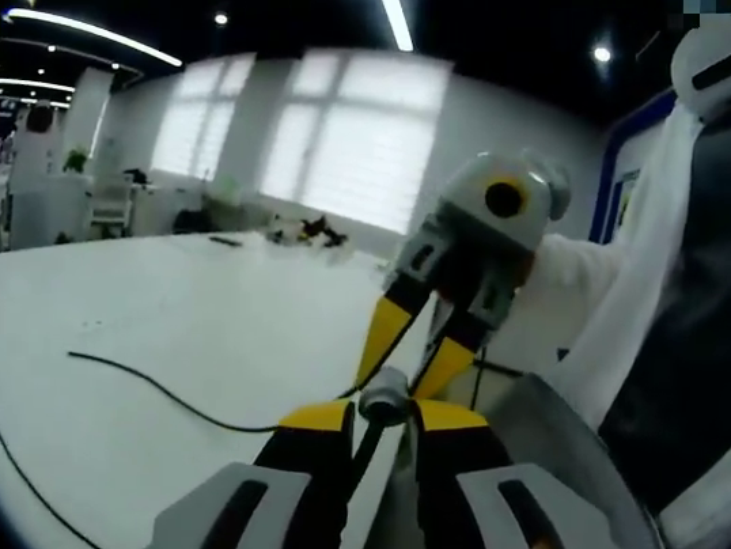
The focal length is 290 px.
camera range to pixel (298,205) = 267 cm
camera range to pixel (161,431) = 27 cm
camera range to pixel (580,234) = 201 cm
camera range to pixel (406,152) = 235 cm
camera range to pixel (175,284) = 70 cm
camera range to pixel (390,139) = 236 cm
